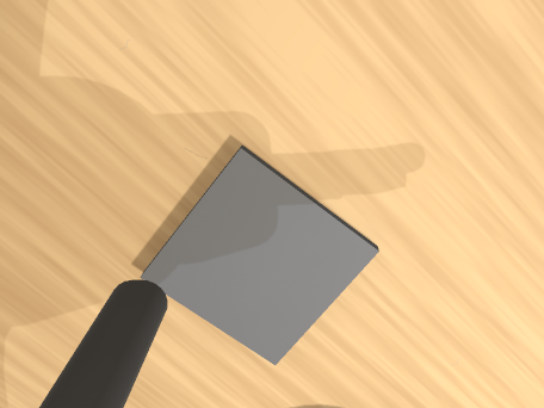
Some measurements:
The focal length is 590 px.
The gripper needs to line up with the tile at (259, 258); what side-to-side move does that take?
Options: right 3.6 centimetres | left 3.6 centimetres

left 3.6 centimetres

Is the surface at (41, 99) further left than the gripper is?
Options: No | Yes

Yes

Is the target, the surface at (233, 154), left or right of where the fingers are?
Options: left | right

left

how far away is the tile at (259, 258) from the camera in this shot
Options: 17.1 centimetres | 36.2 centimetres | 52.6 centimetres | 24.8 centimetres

24.8 centimetres

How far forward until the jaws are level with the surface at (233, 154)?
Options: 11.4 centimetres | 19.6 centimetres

11.4 centimetres

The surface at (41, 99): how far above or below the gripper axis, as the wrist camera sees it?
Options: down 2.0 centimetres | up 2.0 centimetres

up 2.0 centimetres

